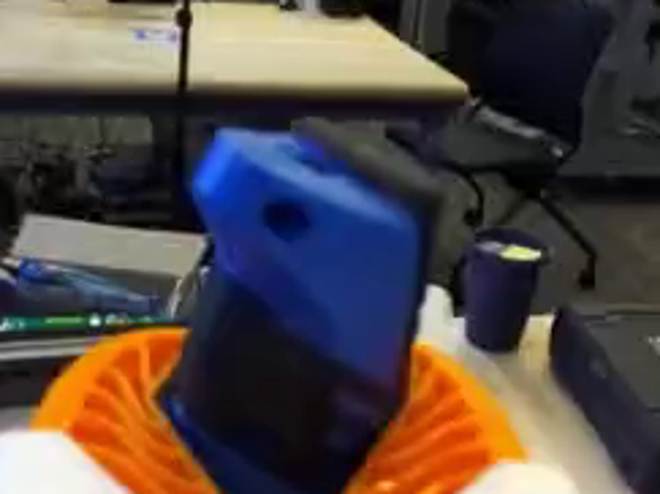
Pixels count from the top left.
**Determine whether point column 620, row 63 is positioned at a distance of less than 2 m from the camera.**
no

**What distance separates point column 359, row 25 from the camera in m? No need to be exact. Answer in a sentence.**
From the viewpoint of this photo, point column 359, row 25 is 2.9 m away.

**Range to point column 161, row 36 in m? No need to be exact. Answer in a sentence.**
The camera depth at point column 161, row 36 is 2.6 m.

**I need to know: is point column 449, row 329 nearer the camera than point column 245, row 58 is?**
yes

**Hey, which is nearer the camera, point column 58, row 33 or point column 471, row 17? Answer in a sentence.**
Of point column 58, row 33 and point column 471, row 17, the shallower in depth is point column 58, row 33.

